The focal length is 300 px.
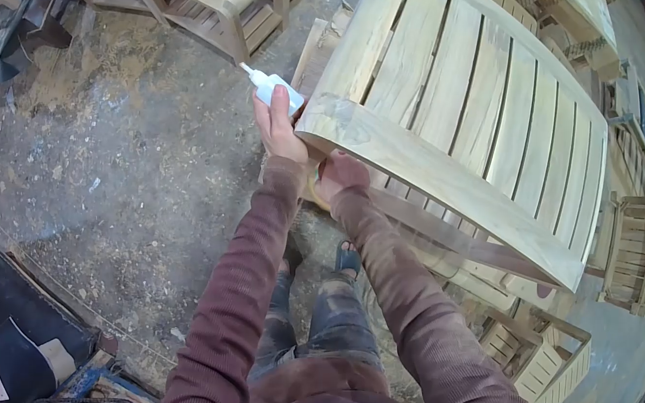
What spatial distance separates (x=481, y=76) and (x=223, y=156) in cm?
102.5

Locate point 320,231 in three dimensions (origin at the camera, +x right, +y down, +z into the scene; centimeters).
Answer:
(-0.8, 11.8, 117.6)

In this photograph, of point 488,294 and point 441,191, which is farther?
point 488,294

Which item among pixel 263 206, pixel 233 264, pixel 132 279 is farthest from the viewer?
pixel 132 279

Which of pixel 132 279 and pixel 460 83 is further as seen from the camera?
pixel 132 279

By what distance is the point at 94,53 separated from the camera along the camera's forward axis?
101.1 cm

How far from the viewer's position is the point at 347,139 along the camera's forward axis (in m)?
0.27

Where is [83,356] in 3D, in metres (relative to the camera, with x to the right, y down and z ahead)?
(-1.016, 0.702, 0.867)

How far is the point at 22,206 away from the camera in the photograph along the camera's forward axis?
0.98 meters

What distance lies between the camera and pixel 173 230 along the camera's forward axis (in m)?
1.12

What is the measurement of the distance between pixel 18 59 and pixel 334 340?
5.463 ft

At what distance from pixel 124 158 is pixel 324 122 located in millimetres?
1161

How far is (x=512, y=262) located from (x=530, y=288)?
57.9 cm

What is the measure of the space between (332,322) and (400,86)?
456mm

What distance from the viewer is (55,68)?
0.98 m

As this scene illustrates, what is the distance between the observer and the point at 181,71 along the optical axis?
1106 mm

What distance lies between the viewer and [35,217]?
99.4cm

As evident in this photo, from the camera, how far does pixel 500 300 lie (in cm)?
84.9

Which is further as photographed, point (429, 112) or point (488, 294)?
point (488, 294)

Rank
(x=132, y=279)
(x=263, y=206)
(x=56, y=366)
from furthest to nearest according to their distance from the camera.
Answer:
(x=132, y=279) → (x=56, y=366) → (x=263, y=206)

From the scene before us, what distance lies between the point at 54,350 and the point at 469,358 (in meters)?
1.30

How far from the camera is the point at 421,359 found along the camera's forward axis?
251 millimetres

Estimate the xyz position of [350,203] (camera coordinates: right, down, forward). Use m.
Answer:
(0.040, 0.003, 0.433)
